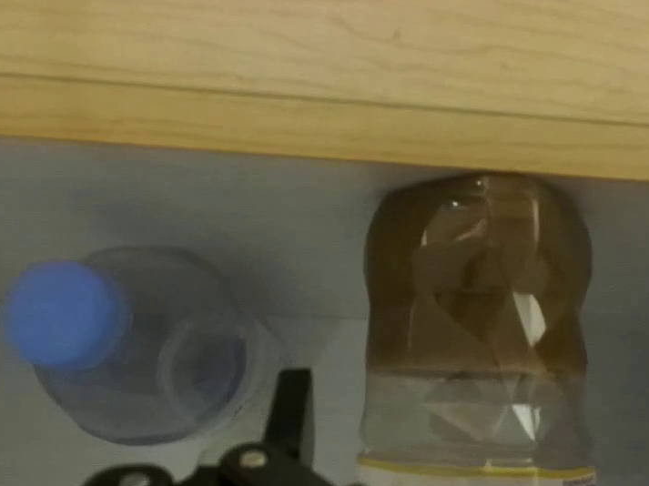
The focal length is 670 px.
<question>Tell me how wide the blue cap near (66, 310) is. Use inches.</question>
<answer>1.2 in</answer>
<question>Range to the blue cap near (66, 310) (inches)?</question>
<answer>I'd say 7.2 in.</answer>
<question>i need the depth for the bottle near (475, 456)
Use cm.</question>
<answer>17.0 cm from the camera.</answer>
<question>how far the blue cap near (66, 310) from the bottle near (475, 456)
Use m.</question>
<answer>approx 0.116 m</answer>
